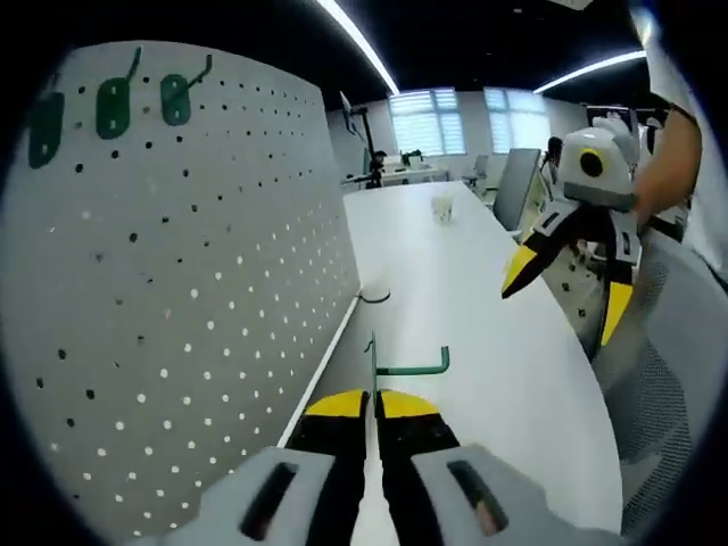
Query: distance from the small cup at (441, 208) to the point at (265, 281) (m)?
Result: Approx. 0.654 m
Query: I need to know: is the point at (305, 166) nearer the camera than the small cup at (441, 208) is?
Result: Yes
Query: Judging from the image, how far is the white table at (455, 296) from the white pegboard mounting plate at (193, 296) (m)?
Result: Approx. 0.367 m
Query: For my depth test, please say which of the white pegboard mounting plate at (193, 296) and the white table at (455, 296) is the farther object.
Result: The white table
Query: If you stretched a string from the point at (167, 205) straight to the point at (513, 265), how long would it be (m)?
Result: Approx. 0.258 m
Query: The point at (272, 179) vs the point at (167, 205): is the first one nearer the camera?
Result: No
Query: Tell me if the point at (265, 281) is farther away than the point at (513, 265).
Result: Yes
